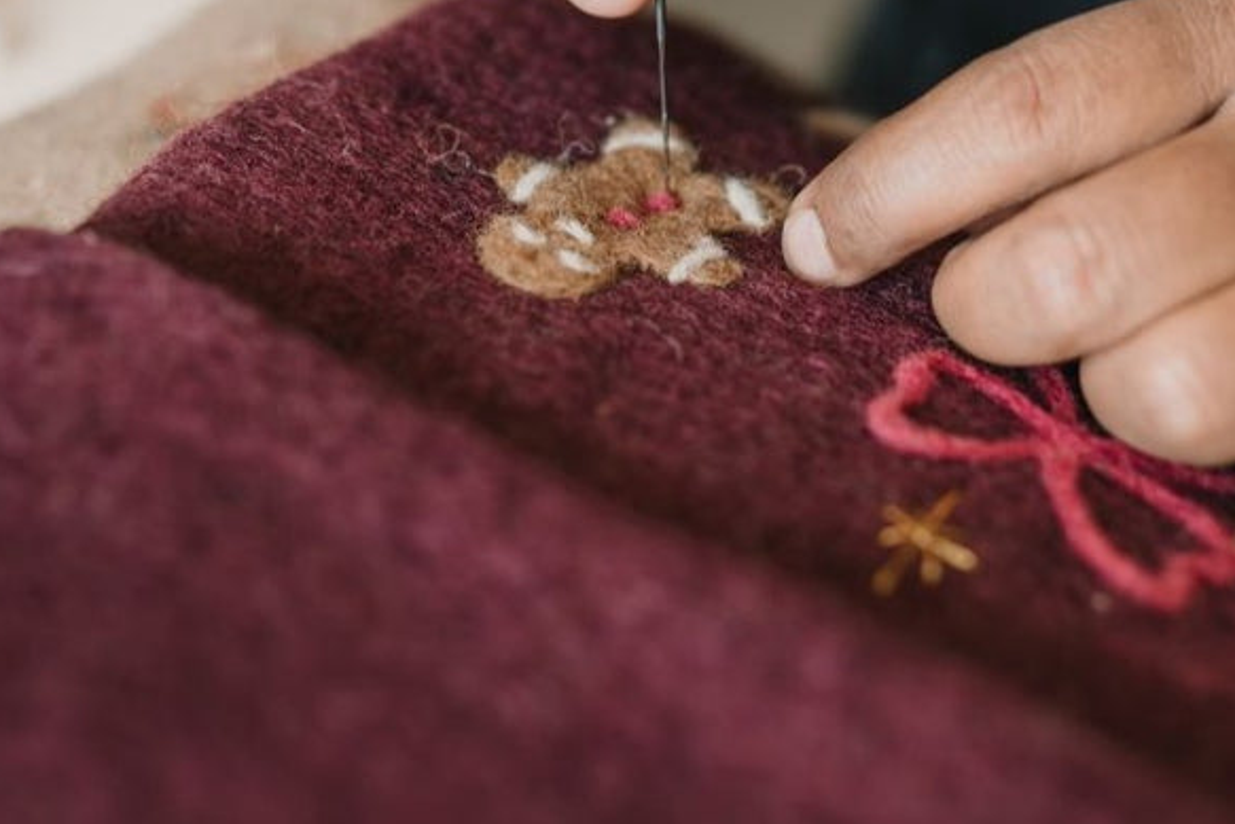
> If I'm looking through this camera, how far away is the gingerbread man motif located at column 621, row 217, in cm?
Approximately 38 cm.
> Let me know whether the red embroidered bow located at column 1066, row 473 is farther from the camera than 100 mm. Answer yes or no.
Yes.
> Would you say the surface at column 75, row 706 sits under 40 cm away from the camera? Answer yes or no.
Yes.
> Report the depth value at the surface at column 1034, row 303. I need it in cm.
Approximately 34 cm.
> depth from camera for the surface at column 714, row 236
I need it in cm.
Approximately 38 cm.
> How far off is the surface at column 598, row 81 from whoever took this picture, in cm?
Approximately 41 cm.
